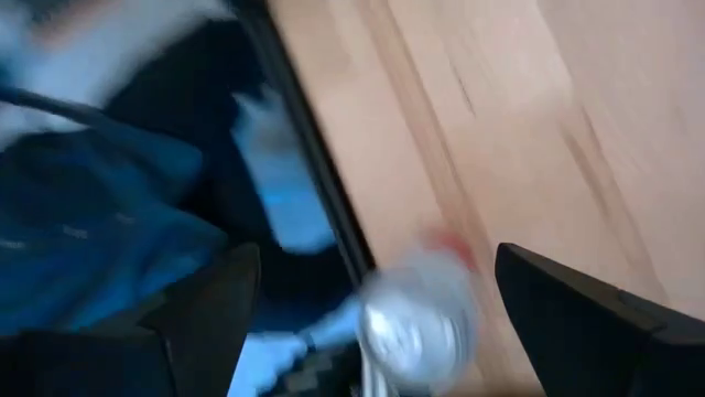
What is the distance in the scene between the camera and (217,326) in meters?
0.074

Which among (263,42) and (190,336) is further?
(263,42)

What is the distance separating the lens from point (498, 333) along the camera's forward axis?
276 millimetres

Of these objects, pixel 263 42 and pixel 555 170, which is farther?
pixel 263 42

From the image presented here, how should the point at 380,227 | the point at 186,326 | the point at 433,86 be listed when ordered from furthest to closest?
the point at 380,227 → the point at 433,86 → the point at 186,326

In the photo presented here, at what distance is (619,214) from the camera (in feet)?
0.770

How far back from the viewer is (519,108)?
0.252 metres

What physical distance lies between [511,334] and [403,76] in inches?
8.55

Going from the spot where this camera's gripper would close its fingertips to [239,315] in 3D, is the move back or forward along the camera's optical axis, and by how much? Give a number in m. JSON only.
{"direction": "back", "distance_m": 0.025}

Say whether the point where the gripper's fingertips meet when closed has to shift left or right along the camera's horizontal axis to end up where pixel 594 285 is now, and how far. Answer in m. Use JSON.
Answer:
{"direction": "right", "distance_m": 0.042}

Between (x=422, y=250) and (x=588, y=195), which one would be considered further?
(x=422, y=250)

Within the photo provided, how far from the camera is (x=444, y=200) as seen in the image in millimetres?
281

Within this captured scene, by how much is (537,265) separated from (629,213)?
0.197m

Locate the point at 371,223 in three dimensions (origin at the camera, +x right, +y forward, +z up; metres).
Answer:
(0.019, 0.309, -0.021)

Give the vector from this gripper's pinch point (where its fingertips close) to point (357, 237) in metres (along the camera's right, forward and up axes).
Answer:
(-0.004, 0.207, -0.016)

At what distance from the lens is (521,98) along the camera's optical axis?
0.251 metres

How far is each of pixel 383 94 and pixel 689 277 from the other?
24.0 centimetres

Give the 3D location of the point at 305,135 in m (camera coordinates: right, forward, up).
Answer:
(-0.040, 0.322, 0.057)

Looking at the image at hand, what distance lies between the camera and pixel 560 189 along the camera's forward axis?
24.7cm

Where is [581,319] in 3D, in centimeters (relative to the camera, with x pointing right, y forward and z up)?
(5.0, 7.6, -2.6)

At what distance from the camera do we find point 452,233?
0.282m

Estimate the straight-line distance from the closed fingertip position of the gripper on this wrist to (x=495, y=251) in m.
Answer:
0.191

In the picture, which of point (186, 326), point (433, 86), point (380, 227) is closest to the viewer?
point (186, 326)

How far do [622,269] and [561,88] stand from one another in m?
0.129

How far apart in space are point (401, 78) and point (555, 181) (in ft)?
0.450

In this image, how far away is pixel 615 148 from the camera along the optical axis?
23.2cm

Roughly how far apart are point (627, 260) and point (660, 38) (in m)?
0.141
